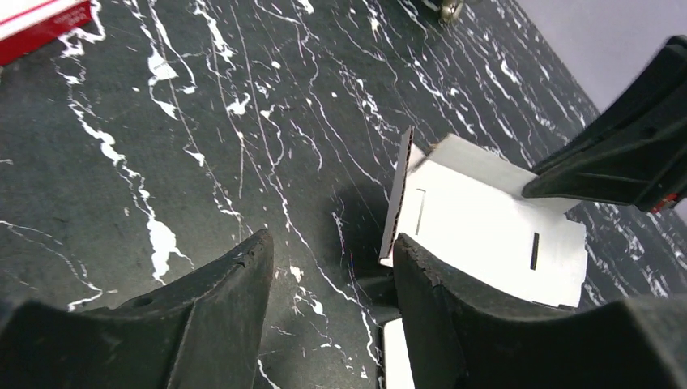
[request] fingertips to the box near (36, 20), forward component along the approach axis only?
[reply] About 88mm along the axis.
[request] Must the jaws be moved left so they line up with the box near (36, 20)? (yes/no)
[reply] yes
